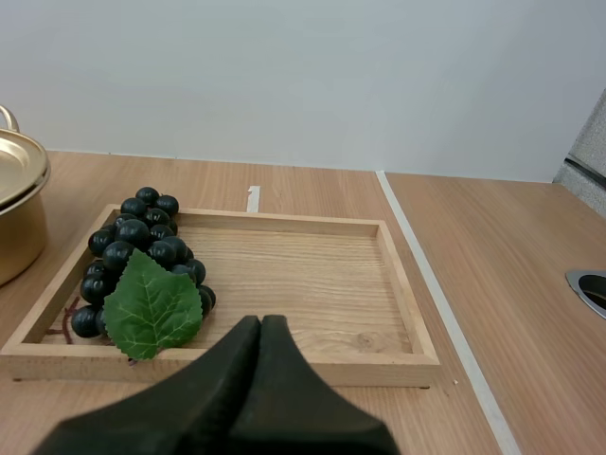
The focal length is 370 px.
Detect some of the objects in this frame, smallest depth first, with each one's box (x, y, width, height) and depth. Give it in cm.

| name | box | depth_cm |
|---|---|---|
| gold metal pot | [0, 106, 50, 179] | 28.5 |
| black grape bunch | [71, 187, 145, 151] | 28.9 |
| wooden tray | [0, 205, 439, 182] | 29.9 |

